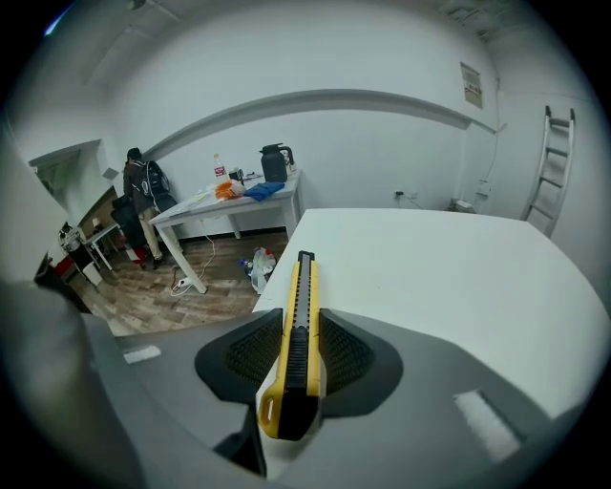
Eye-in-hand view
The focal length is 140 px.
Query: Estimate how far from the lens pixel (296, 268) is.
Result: 14.9 cm
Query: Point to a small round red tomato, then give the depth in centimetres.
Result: Can't see any small round red tomato
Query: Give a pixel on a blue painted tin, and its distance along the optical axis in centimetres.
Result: No blue painted tin in view
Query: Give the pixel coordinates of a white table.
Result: (439, 268)
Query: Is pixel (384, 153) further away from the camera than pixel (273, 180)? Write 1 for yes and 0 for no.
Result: 1
